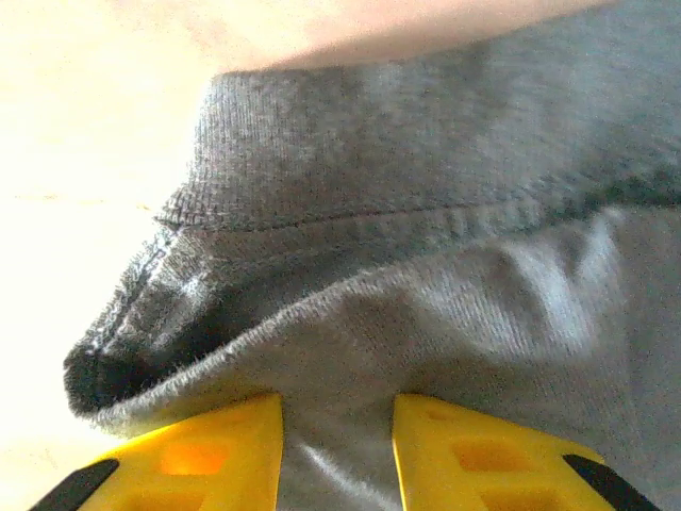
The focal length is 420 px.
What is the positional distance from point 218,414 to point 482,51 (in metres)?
0.078

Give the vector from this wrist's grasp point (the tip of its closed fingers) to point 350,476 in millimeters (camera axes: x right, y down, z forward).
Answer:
(3, 16, 4)

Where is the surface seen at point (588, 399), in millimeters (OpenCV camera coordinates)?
(50, 28, 80)

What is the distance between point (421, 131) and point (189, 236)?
0.155 ft

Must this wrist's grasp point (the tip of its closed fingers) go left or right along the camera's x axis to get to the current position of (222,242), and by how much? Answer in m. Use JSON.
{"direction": "left", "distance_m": 0.022}

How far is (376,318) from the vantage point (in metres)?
0.078

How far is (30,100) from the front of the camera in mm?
77

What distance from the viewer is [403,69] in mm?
68

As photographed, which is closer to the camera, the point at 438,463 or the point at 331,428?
the point at 438,463

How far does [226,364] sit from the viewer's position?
8.0cm

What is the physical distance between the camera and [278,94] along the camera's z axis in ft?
0.235

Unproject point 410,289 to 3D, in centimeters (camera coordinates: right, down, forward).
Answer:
(1.4, 0.6, 7.7)

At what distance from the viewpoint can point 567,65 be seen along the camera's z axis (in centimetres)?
6.5

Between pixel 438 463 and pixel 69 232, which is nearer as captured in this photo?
pixel 438 463

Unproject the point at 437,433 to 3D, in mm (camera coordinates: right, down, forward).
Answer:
(17, 30, 70)

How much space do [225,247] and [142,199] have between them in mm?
20

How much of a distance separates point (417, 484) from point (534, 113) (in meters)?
0.066

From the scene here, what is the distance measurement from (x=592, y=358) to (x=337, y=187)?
57 mm

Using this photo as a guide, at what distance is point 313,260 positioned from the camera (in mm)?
81

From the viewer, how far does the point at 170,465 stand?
2.66 inches

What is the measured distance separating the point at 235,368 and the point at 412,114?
0.057m

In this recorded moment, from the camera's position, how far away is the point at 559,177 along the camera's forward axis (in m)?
0.073

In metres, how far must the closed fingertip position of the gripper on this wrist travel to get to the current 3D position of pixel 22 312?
0.078
